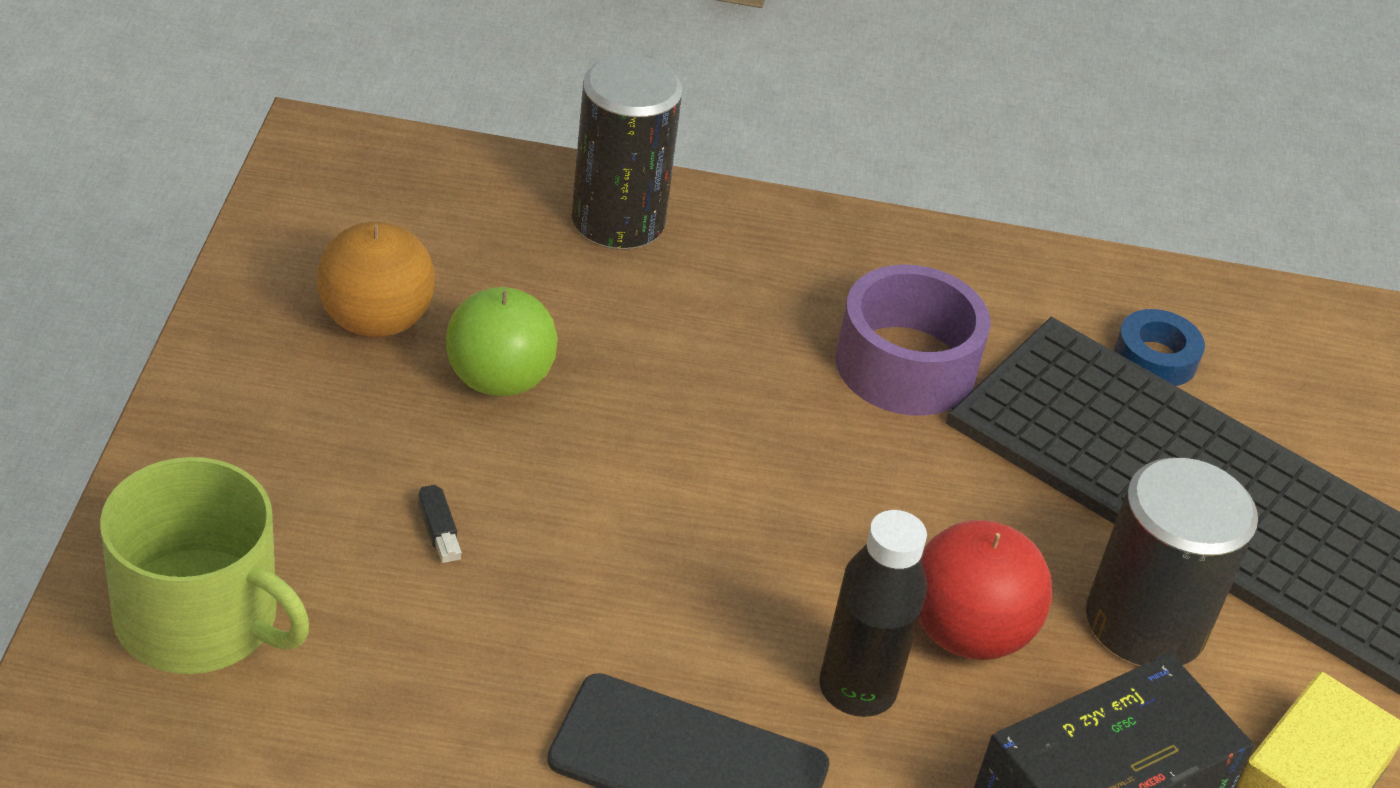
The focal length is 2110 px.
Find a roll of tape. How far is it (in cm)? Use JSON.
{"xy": [1164, 334], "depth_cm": 144.5}
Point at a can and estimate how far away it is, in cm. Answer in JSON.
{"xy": [625, 151], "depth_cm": 139.6}
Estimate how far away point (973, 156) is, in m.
2.817
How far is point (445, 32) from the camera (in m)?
2.887
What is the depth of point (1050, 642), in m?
1.247
